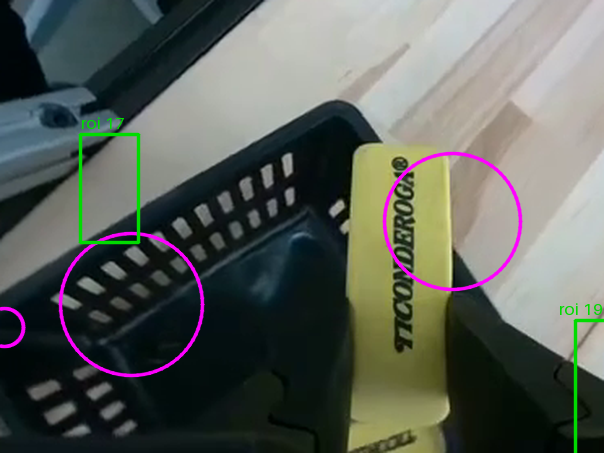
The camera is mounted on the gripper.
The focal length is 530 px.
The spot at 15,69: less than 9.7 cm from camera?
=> no
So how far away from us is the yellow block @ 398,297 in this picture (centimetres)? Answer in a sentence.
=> The camera is separated from the yellow block @ 398,297 by 10.1 cm.
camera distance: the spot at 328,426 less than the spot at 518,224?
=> yes
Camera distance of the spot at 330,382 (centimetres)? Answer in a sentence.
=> The distance between the lens and the spot at 330,382 is 7.0 cm.
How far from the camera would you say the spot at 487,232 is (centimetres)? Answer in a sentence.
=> The range from the camera to the spot at 487,232 is 20.1 cm.
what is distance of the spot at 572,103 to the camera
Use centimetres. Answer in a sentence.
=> The image puts the spot at 572,103 at a depth of 21.3 cm.
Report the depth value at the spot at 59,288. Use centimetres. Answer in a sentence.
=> The spot at 59,288 lies at roughly 14.0 cm from the camera.
